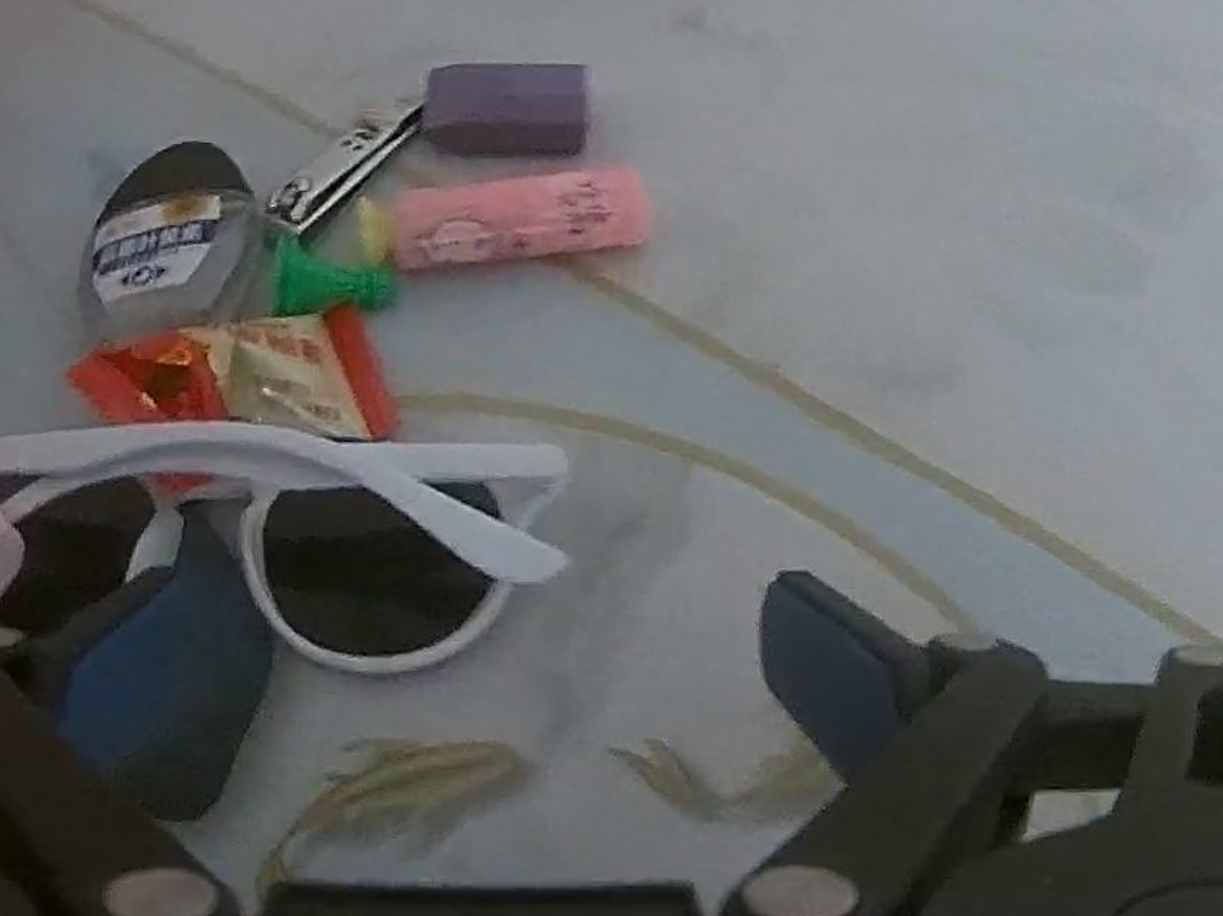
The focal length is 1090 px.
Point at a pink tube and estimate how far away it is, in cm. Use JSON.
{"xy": [522, 217], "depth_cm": 21.8}
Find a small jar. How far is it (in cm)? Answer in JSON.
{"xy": [172, 244], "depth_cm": 20.9}
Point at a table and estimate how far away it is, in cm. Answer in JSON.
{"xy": [944, 154], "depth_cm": 24.7}
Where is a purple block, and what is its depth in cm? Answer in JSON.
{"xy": [508, 106], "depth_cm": 23.9}
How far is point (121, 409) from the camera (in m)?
0.182
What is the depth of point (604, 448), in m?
0.200
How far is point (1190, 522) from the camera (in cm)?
18.4
